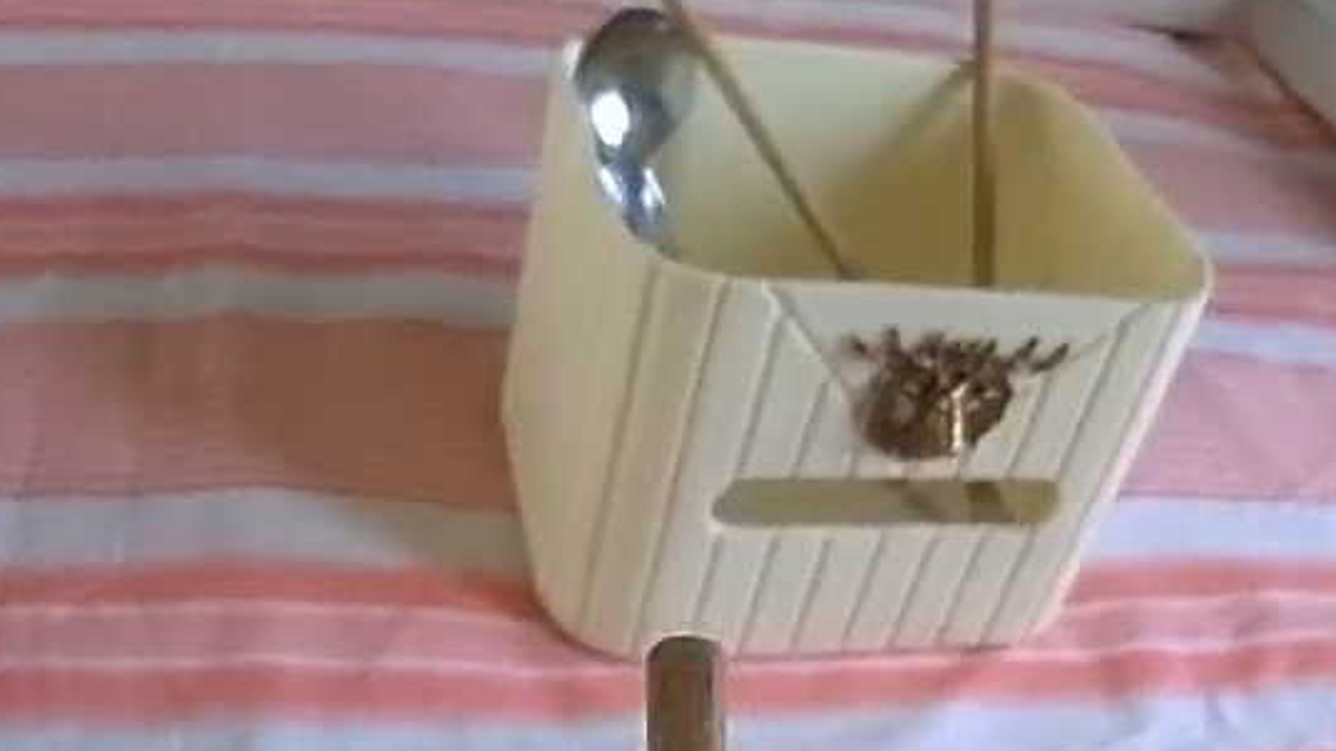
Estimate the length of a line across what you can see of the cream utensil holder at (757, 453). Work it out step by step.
Physical span ≈ 17.9 cm
Edges: (857, 48), (857, 650)
Apparent span = 650 - 48 = 602 px
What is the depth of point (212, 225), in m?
0.52
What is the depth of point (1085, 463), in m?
0.40
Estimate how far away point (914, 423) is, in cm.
37.3
